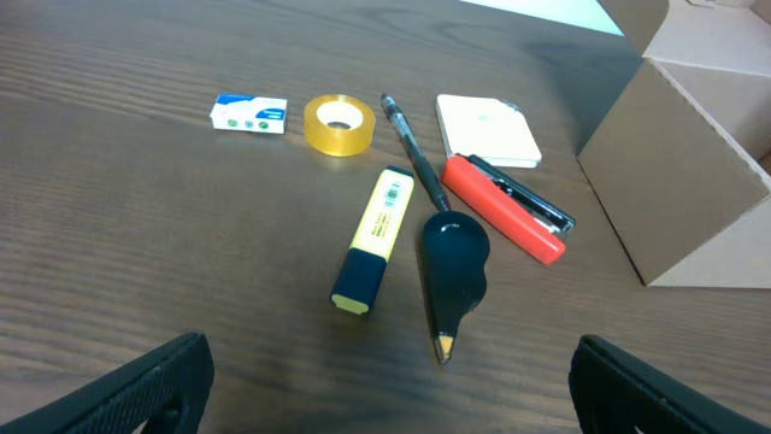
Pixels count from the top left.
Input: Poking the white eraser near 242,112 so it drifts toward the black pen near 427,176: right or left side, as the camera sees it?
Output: left
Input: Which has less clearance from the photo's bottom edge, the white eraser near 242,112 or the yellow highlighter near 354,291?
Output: the yellow highlighter
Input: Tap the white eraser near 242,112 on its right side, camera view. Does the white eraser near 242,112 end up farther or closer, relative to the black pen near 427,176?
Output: farther
